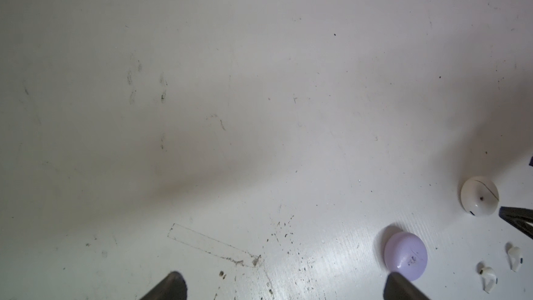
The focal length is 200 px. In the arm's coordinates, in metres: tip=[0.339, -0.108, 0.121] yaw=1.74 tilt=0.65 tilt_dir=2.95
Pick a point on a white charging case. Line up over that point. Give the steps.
White charging case: at (479, 196)
Where the gripper would land: (254, 239)
Offset right in the image ~ 0.289 m
Offset up in the image ~ 0.038 m
Image right, in the arm's axes = (cos(yaw), sin(yaw)) = (cos(1.74), sin(1.74)) = (-0.168, 0.986)
Image up, in the arm's axes = (-sin(yaw), cos(yaw)) = (-0.986, -0.168)
Move = offset right * image right + offset up * image up = 0.289 * (-0.168, 0.986) + 0.038 * (-0.986, -0.168) = (-0.086, 0.279) m
New position = tip + move = (0.339, -0.108) + (-0.086, 0.279) = (0.253, 0.171) m
Length of the move = sqrt((-0.086)**2 + 0.279**2) = 0.292 m
Lined up already (within 0.02 m)? 0.292 >= 0.02, so no
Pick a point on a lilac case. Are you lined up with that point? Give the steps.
Lilac case: at (406, 255)
Where the gripper would land: (254, 239)
Offset right in the image ~ 0.159 m
Offset up in the image ~ -0.021 m
Image right, in the arm's axes = (cos(yaw), sin(yaw)) = (cos(1.74), sin(1.74)) = (-0.168, 0.986)
Image up, in the arm's axes = (-sin(yaw), cos(yaw)) = (-0.986, -0.168)
Move = offset right * image right + offset up * image up = 0.159 * (-0.168, 0.986) + (-0.021) * (-0.986, -0.168) = (-0.006, 0.160) m
New position = tip + move = (0.339, -0.108) + (-0.006, 0.160) = (0.333, 0.052) m
Length of the move = sqrt((-0.006)**2 + 0.160**2) = 0.160 m
Lined up (within 0.02 m)? 0.160 >= 0.02, so no
